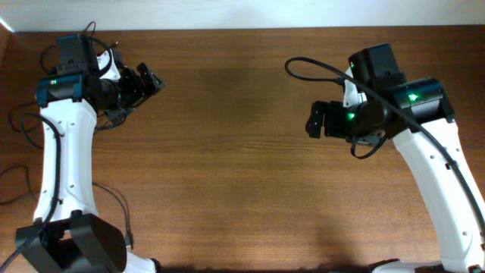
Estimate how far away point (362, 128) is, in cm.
56.1
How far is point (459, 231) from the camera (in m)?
0.398
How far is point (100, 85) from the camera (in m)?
0.564
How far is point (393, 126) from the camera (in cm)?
45.7
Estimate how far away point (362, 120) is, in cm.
55.0
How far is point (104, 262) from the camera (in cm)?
44.3
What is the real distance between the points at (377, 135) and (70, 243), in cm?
52.4
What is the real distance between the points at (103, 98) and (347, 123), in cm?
41.0
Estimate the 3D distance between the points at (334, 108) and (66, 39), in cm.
46.6
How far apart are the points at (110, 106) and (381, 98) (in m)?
0.468
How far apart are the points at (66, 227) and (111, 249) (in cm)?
6.3
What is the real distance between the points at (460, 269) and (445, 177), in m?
0.105
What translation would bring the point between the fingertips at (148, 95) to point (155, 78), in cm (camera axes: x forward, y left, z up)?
-4.3, -2.6, 3.0
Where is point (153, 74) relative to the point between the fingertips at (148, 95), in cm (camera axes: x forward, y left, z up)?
-5.5, -2.4, 3.6
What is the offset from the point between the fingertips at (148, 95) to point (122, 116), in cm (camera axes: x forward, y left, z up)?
-3.8, 4.7, -5.0
